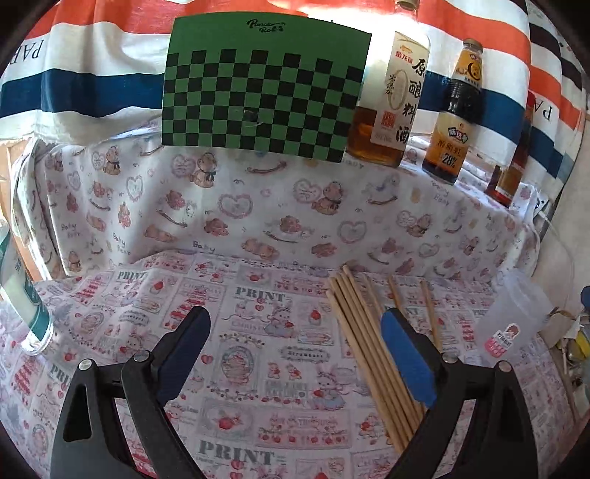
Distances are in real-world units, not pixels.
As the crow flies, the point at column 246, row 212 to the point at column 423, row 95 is 28.9 cm.
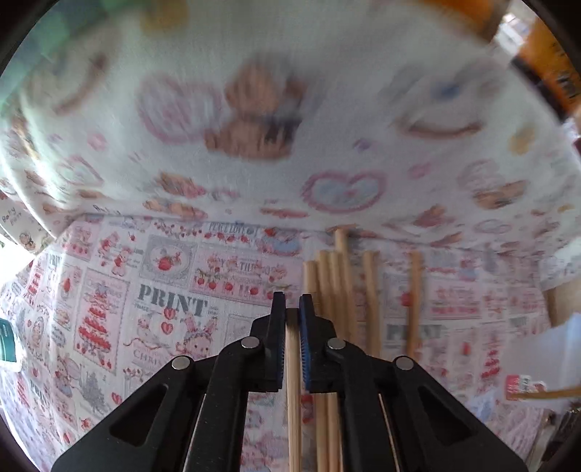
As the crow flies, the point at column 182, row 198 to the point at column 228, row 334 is 8.8 cm.
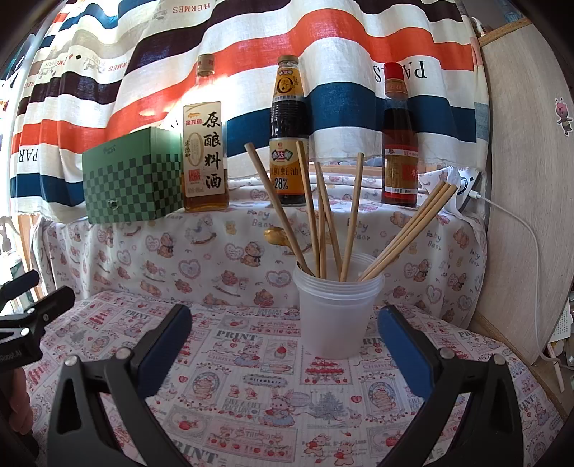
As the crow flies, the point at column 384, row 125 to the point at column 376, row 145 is 3.9 cm.
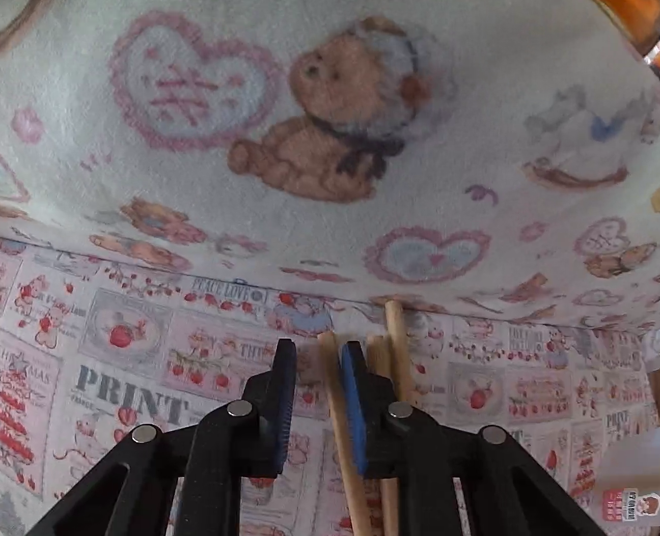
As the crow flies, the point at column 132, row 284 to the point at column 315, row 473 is 11.5 cm.
